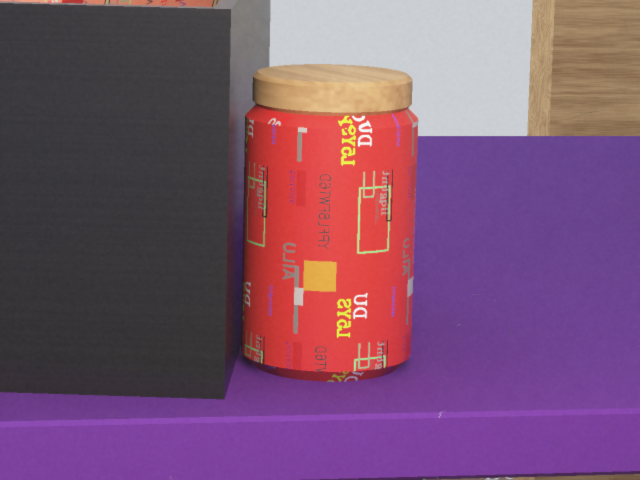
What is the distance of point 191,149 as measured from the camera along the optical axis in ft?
3.377

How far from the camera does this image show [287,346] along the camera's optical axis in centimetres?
108.0

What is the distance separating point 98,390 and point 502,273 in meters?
0.349

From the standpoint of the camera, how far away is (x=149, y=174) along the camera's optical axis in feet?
3.386

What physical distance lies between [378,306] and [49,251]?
0.494ft

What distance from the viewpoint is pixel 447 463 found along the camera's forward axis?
1.040 metres

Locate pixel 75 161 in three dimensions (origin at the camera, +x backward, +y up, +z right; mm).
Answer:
(-1032, 34, -105)

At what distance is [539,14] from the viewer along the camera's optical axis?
2913 millimetres

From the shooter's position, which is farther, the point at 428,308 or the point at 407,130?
the point at 428,308

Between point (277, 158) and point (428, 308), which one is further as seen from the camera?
point (428, 308)

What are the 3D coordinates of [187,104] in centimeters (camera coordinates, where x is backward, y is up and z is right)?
(-102.6, 5.8, -5.6)

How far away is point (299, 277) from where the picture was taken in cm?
107.2

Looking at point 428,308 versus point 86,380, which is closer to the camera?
point 86,380

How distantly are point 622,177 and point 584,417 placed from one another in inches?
25.34

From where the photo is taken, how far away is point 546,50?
2.883 m

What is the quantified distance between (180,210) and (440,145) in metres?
0.781

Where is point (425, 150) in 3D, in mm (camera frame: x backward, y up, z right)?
(-1773, 66, 78)

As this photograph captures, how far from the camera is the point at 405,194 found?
1.082 meters

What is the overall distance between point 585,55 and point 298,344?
1834 mm

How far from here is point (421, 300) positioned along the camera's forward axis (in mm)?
1260

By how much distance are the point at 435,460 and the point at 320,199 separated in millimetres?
126
